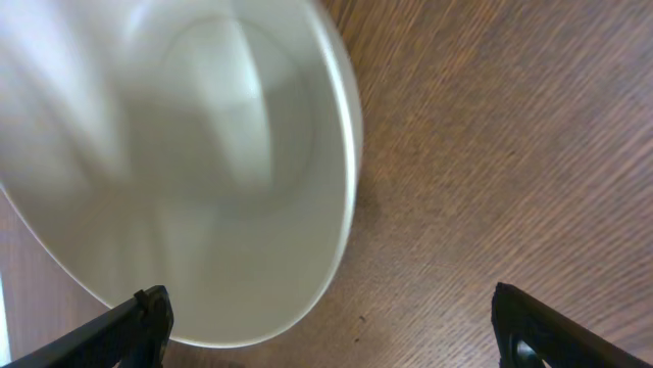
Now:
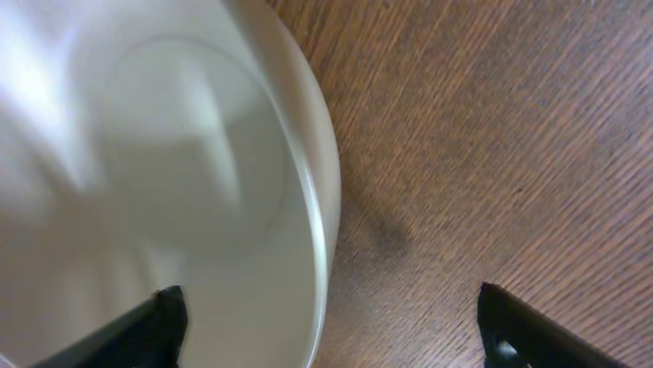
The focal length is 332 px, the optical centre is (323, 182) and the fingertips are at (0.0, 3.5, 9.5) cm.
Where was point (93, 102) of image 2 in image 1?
[150, 73]
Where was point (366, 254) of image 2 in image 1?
[379, 210]
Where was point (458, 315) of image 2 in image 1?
[457, 265]
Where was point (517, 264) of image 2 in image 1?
[509, 218]
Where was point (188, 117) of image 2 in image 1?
[232, 86]
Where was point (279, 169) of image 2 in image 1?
[308, 133]
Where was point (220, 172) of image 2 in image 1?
[257, 135]
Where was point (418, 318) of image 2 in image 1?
[422, 267]
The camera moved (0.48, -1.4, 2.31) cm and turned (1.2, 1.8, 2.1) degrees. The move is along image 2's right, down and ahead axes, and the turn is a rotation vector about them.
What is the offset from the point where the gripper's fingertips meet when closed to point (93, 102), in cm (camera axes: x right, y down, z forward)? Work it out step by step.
Same point in image 1: (150, 73)
Lens distortion: small
With the camera's turn undone = (150, 73) rotated by (-1.2, -1.8, -2.1) degrees = (134, 85)
Disparity in x = 134 - 93 = 41 px
Pixels from centre = 134 - 323 = -189 px
Depth = (focal length * move right - pixels from centre * move ahead) / disparity = (332 * 0.48 - (-189) * 2.31) / 41 = (159.36 - (-436.59)) / 41 = 595.95 / 41 = 14.5 cm
Right of the camera ~ -10.2 cm
Down from the camera ~ -3.5 cm
From the fingertips = (right, down, depth) - fingertips = (-10.2, -3.5, 14.5) - (0.0, 3.5, 9.5) = (-10.2, -7.0, 5.0) cm
Would the fingertips close on that exact spot? no
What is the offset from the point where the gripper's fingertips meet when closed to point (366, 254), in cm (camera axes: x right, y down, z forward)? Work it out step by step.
Same point in image 1: (379, 210)
Lens distortion: small
With the camera's turn undone = (379, 210) rotated by (-1.2, -1.8, -2.1) degrees = (370, 215)
Disparity in y = 215 - 254 = -39 px
Pixels from centre = 215 - 182 = 33 px
Depth = (focal length * move down - pixels from centre * move ahead) / disparity = (332 * (-1.4) - 33 * 2.31) / (-39) = (-464.8 - 76.23) / (-39) = -541.03 / (-39) = 13.9 cm
Right of the camera = (x - centre x) * depth / focal length = (366 - 323) * 13.9 / 332 = 1.8 cm
Down from the camera = (y - centre y) * depth / focal length = (254 - 182) * 13.9 / 332 = 3.0 cm
From the fingertips = (right, down, depth) - fingertips = (1.8, 3.0, 13.9) - (0.0, 3.5, 9.5) = (1.8, -0.5, 4.4) cm
Would the fingertips close on that exact spot? no
